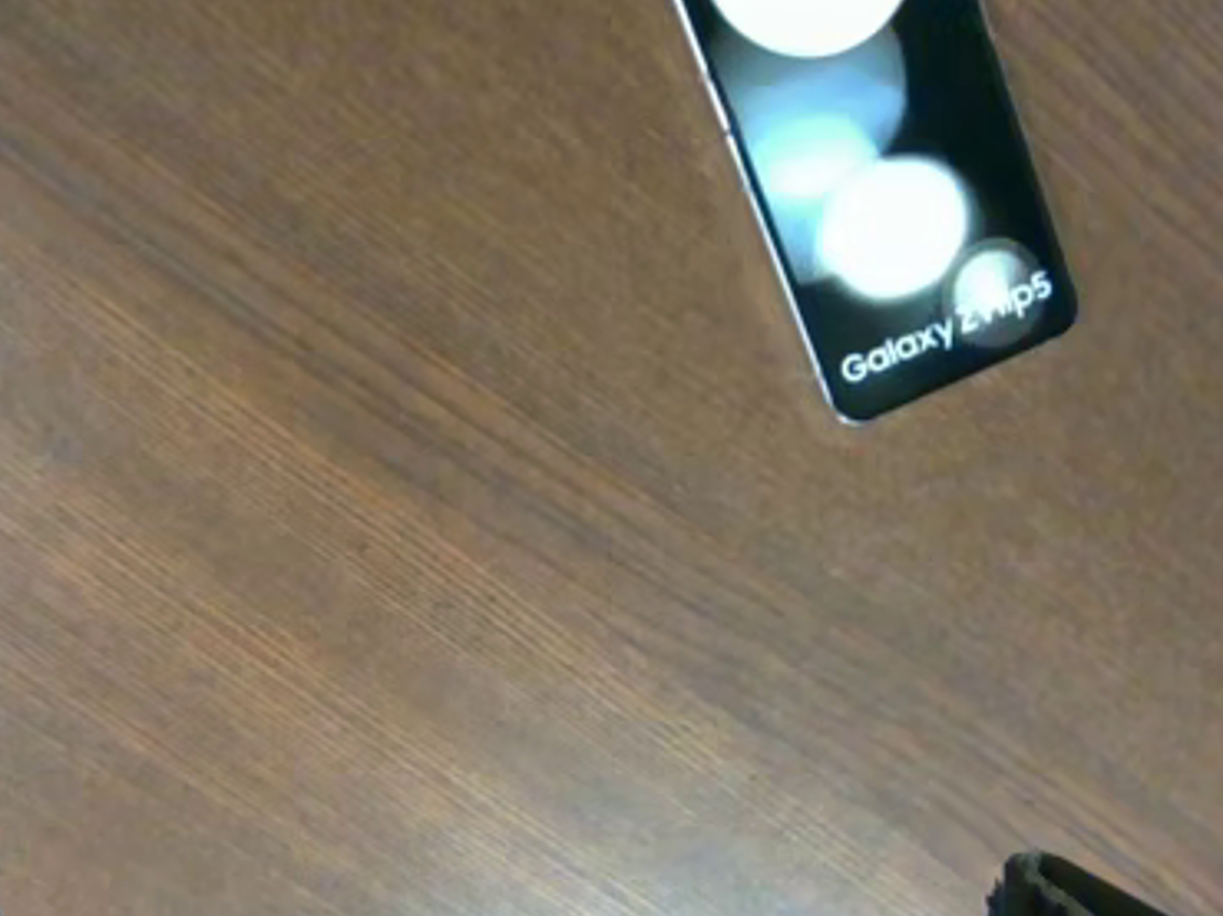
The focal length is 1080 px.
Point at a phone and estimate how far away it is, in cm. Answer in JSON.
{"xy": [831, 11], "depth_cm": 26.5}
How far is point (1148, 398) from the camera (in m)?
0.29
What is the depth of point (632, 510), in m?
0.29
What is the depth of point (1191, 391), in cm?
29.5
